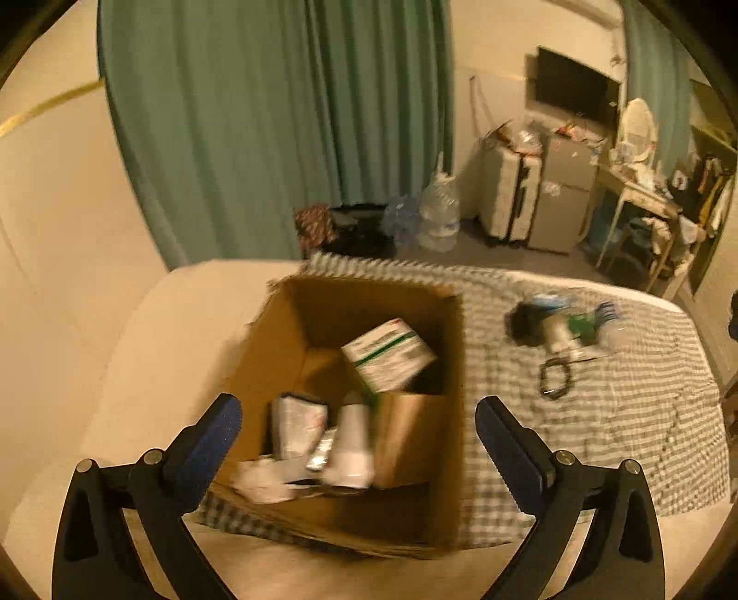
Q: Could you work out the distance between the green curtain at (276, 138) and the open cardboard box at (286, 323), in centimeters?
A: approximately 112.4 centimeters
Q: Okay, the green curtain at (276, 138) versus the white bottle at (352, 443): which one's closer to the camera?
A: the white bottle
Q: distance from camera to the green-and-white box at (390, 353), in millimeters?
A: approximately 318 millimeters
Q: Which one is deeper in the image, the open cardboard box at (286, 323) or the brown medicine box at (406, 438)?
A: the open cardboard box
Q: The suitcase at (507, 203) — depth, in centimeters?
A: approximately 140.8 centimeters
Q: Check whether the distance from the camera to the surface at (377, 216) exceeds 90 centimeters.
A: yep
